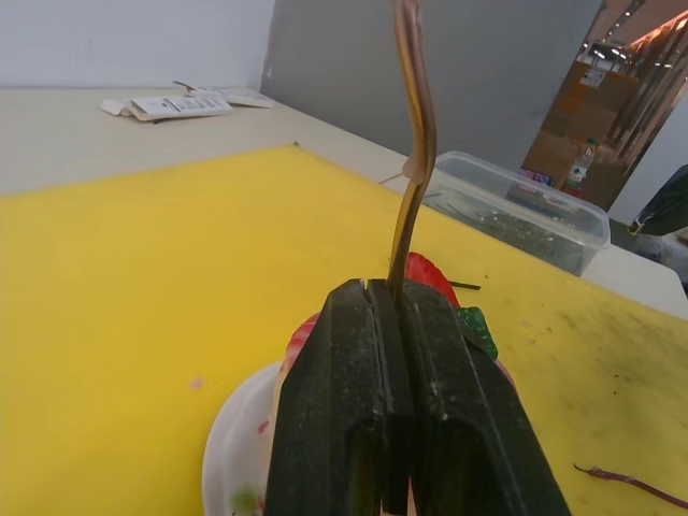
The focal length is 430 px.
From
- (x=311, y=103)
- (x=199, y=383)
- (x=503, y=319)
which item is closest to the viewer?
(x=199, y=383)

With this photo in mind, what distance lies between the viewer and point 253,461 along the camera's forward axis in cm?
15.8

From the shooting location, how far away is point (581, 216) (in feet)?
1.739

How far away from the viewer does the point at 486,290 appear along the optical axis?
35.0 cm

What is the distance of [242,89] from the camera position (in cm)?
82.4

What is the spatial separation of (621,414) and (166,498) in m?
0.264

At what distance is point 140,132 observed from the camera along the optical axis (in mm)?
476

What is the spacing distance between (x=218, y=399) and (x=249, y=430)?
0.028m

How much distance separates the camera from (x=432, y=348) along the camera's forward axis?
0.209 ft

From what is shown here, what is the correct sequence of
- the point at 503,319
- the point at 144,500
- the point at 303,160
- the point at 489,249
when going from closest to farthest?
the point at 144,500 < the point at 503,319 < the point at 489,249 < the point at 303,160

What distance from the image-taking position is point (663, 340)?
0.358m

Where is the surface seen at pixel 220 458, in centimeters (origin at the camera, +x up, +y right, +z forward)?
(-7.6, -4.5, 15.7)

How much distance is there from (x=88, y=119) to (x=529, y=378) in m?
0.507

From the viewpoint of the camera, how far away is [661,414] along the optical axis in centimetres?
27.0

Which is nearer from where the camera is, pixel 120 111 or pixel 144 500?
pixel 144 500

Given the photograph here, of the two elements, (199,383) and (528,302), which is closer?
(199,383)

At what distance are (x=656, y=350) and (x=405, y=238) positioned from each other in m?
0.365

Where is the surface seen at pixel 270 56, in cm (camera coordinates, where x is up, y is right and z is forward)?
(41.1, -14.6, 85.8)

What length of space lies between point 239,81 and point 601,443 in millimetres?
825

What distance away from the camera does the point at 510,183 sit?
0.563 metres

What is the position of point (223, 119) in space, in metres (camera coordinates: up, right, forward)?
(0.200, -0.173, 0.613)

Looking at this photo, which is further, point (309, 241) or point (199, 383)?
point (309, 241)

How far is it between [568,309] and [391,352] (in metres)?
0.352
